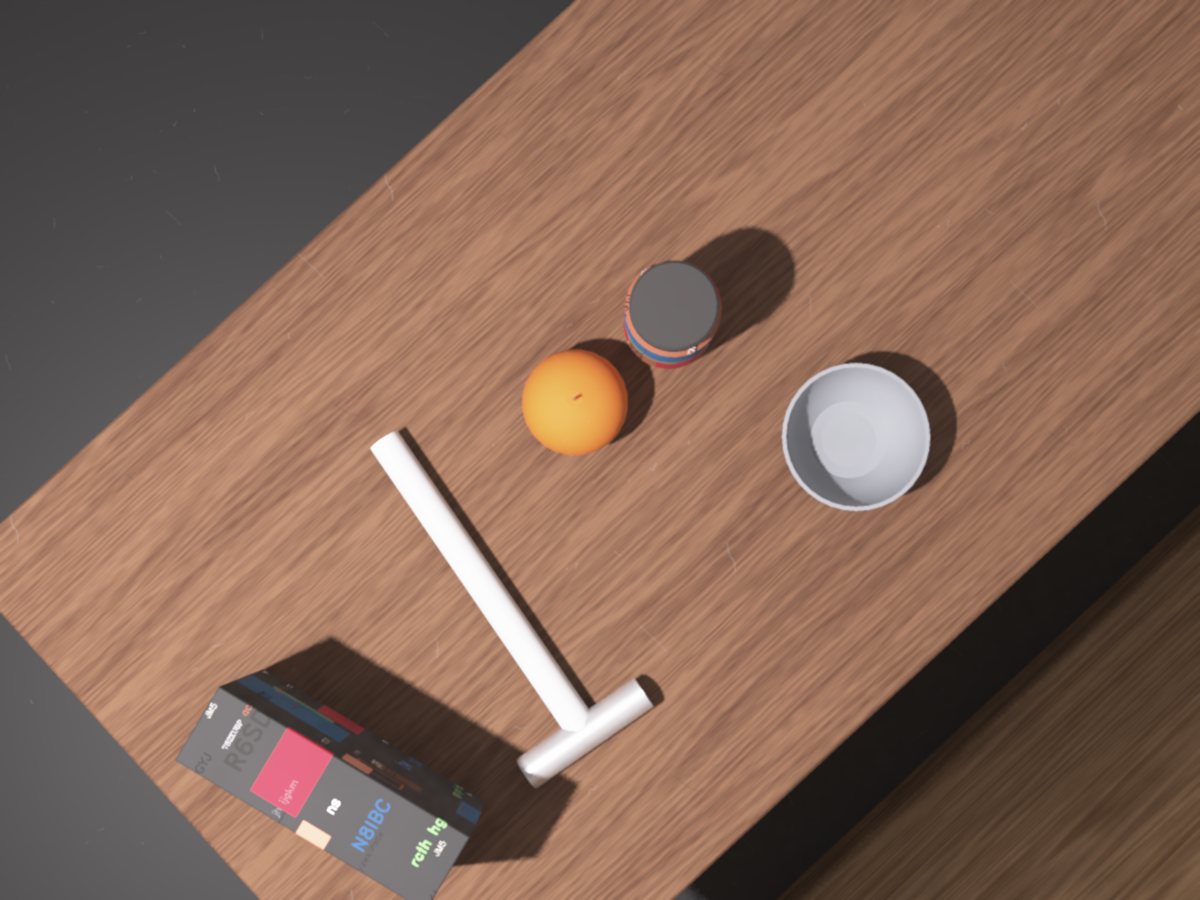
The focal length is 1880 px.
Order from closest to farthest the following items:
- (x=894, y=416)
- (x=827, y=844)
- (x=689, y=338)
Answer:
(x=689, y=338) < (x=894, y=416) < (x=827, y=844)

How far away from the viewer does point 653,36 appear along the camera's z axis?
148.2 centimetres

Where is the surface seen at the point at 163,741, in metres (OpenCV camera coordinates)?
(-0.339, 0.226, 1.459)

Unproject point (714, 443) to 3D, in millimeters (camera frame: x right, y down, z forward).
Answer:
(89, -5, 1468)

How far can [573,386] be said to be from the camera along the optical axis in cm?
139.6

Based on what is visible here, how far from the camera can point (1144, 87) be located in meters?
1.48

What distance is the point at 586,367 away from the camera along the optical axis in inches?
55.25

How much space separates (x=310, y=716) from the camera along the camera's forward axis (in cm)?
137.9

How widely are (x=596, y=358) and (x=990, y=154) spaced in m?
0.35

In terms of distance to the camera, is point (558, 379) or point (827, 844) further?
point (827, 844)

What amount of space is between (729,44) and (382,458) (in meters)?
0.42

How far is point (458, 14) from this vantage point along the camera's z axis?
2.33 meters

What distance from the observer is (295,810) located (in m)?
1.29

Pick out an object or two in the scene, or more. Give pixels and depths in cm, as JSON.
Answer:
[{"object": "bowl", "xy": [856, 437], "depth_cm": 146.4}, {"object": "hammer", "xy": [512, 627], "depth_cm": 143.7}]

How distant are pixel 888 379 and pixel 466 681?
40.0 centimetres

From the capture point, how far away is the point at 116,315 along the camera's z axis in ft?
7.59

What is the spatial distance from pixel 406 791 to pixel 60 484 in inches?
15.28

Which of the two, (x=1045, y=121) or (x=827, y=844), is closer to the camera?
(x=1045, y=121)
